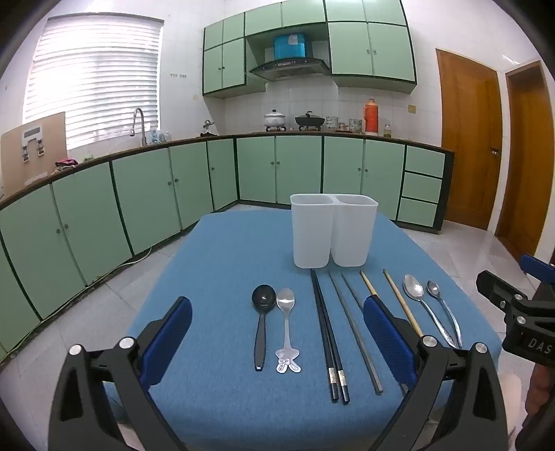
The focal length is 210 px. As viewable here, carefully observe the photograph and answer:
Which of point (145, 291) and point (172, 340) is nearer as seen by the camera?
point (172, 340)

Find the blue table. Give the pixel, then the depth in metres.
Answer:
(222, 264), 0.400 metres

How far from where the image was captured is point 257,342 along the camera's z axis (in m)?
0.236

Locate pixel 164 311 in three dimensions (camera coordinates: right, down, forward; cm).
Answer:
(-17.5, 11.6, 28.0)

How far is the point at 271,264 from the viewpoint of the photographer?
0.397m

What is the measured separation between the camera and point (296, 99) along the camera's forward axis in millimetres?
2089

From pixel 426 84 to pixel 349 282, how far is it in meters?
2.455

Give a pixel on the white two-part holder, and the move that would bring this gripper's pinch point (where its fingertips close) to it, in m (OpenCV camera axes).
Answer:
(334, 231), offset (0.099, -0.044, 0.232)

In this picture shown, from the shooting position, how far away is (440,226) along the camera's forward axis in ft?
5.027

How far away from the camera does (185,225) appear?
1.669 meters

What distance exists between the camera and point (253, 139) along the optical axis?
1984 millimetres

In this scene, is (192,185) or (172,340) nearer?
(172,340)

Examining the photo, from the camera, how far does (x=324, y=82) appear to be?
6.149 ft

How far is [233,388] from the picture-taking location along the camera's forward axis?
0.600 feet

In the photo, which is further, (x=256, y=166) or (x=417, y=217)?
(x=256, y=166)

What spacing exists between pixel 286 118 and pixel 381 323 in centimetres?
258.7

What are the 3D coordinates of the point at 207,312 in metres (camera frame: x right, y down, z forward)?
(-0.103, 0.112, 0.287)

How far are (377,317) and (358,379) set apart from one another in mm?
158

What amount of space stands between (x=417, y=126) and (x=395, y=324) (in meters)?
2.439
